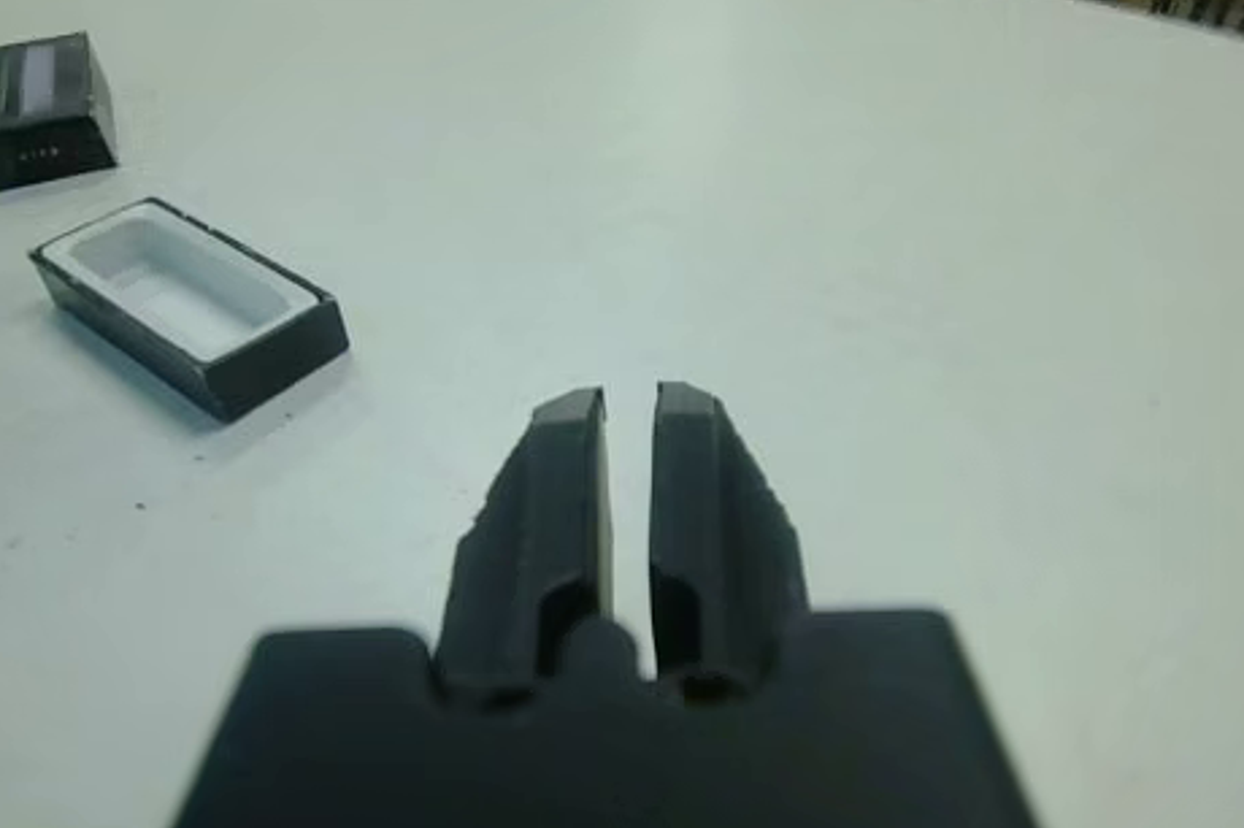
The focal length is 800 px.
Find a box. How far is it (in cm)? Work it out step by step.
Position in the image: (214, 317)
Edges: (145, 363), (232, 239)
Apparent span = √((232 - 145)² + (363 - 239)²) = 151 px
True span ≈ 5.3 cm
Depth = focal length · true span / apparent span = 800 · 5.3 / 151 = 28.1 cm
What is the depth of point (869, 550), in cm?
22.1
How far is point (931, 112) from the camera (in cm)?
41.5
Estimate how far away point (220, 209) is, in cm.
34.1
